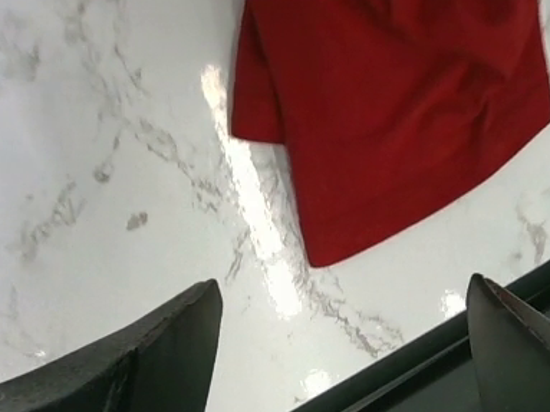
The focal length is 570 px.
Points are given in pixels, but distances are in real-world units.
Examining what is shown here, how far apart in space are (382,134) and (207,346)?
0.614ft

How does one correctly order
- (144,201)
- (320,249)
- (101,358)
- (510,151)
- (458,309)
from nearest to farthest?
(101,358) → (144,201) → (320,249) → (510,151) → (458,309)

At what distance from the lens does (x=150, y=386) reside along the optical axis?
0.099m

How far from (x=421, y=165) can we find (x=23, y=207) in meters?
0.200

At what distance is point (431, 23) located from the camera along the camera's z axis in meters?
0.270

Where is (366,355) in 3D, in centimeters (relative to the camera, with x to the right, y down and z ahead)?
(5.6, 9.1, 33.6)

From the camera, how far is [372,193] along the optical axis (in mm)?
306

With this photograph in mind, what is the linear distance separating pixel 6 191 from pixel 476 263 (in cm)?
26.8

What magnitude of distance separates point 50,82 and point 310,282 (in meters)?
0.159

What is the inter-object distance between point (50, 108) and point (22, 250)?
0.062m

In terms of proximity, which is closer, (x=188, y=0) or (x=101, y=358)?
(x=101, y=358)

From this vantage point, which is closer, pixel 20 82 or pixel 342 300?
pixel 20 82

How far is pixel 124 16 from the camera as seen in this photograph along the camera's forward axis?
24.9 cm

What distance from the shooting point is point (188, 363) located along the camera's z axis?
0.121 metres

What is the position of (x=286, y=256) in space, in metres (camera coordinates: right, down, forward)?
(0.007, 0.027, 0.302)

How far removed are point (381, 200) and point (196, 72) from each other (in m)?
0.119

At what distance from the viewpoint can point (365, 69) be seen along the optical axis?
27.9 centimetres

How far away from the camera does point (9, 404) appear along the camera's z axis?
7.3 centimetres

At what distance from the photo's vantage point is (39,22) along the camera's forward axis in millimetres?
238

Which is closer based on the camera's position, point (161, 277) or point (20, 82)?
point (20, 82)

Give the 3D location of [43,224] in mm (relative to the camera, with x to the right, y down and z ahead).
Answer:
(-98, 8, 254)

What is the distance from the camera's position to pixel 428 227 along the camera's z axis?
33.4 cm

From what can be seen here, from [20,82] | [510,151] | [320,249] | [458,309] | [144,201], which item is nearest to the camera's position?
[20,82]
